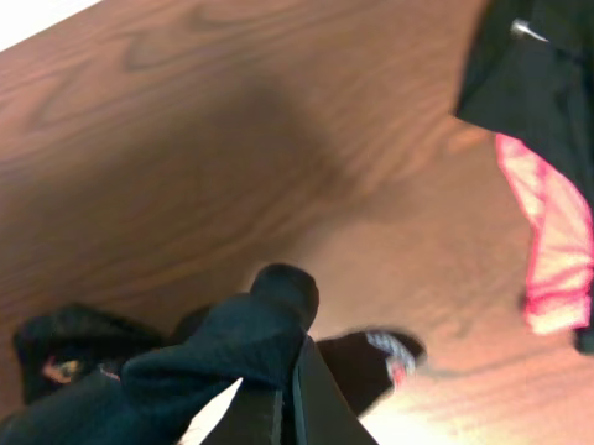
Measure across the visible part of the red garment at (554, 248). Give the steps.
Real span ≈ 17.3 cm
Edges: (539, 158), (569, 327)
Span in pixels = sqrt((569 - 539)^2 + (327 - 158)^2) = 172 px
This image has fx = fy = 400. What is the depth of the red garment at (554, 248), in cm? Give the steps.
Distance from the camera = focal length * real span / span in pixels = 400 * 17.3 / 172 = 40.2 cm
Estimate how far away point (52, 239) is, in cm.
46.2
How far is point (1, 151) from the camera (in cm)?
47.5
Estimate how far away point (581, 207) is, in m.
0.402
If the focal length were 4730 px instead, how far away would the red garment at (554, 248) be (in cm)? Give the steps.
Distance from the camera = focal length * real span / span in pixels = 4730 * 17.3 / 172 = 475.8 cm
